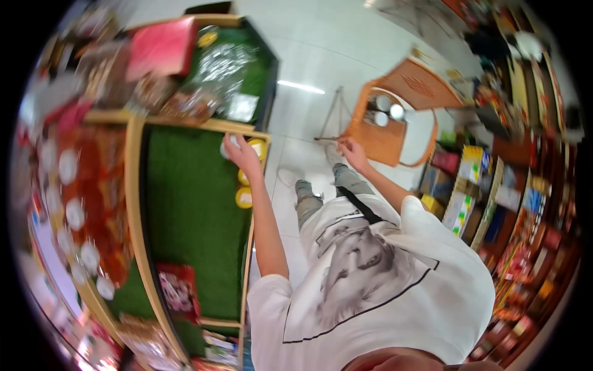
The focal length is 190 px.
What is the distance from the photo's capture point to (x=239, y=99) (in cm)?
70.0

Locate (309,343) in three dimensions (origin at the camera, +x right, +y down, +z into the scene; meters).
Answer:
(0.013, 0.234, 0.209)

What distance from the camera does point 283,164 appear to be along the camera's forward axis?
1.379 m

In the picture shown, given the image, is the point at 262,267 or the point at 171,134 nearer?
the point at 262,267

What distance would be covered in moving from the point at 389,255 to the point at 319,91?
2847mm

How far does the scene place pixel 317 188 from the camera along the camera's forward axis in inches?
54.83

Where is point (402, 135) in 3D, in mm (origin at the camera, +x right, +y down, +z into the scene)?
(634, -319, 1039)

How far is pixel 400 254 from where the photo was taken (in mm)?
243

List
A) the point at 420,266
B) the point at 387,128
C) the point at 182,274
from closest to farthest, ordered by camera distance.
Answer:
1. the point at 420,266
2. the point at 182,274
3. the point at 387,128

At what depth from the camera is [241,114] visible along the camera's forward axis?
73.8 centimetres

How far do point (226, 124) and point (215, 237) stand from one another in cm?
52.2

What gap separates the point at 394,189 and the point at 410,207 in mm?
130

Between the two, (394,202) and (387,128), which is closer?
(394,202)

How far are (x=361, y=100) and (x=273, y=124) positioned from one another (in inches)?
27.58

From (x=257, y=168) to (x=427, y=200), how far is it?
159.8 cm

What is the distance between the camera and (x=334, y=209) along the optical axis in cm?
60.3

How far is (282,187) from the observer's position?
4.684ft

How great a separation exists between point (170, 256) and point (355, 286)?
932 millimetres

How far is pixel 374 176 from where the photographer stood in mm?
525

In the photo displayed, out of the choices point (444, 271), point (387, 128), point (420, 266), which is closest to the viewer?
point (444, 271)

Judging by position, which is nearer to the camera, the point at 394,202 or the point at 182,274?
the point at 394,202

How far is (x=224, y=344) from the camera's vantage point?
3.156 ft

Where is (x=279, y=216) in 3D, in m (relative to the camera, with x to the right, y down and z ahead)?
(-0.169, 0.233, 1.473)
